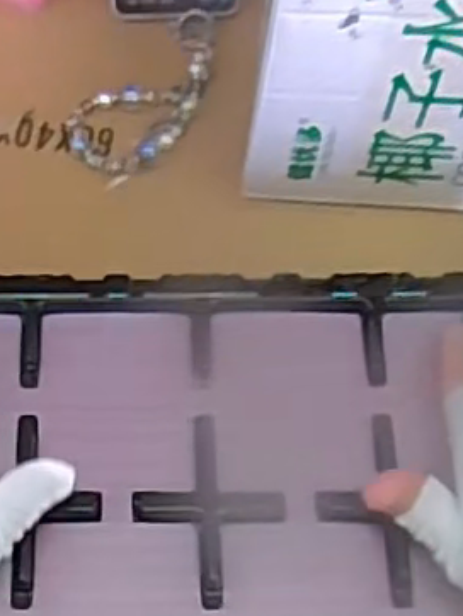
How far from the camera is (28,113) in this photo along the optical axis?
2.035ft

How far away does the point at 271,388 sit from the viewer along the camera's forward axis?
49.7cm

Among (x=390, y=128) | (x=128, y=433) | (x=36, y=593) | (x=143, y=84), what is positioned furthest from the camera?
(x=143, y=84)

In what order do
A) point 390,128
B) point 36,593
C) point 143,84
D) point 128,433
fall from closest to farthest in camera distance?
point 36,593, point 128,433, point 390,128, point 143,84

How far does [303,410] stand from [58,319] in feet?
0.408

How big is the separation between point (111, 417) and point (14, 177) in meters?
0.175

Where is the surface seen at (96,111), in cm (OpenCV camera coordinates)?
(-8.0, -11.4, 62.0)

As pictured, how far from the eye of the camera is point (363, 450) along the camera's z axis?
1.598 ft

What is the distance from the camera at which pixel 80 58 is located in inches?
25.23

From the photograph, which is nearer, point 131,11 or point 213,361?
point 213,361

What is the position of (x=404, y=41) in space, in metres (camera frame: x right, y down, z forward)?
(0.077, -0.120, 0.502)

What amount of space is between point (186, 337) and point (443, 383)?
12.2 cm

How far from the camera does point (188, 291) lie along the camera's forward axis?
1.665ft

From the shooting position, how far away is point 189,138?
24.23 inches

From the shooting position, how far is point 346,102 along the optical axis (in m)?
0.537

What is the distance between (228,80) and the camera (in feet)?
2.071

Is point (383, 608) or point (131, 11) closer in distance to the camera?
point (383, 608)

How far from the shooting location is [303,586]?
45.2 cm

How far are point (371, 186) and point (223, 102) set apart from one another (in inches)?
4.02

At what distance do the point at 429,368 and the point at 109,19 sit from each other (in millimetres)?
304

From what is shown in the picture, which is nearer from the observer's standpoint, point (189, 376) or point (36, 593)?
point (36, 593)

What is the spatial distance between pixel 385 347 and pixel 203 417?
0.307 ft

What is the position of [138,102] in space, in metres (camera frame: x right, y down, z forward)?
(-0.055, -0.119, 0.624)
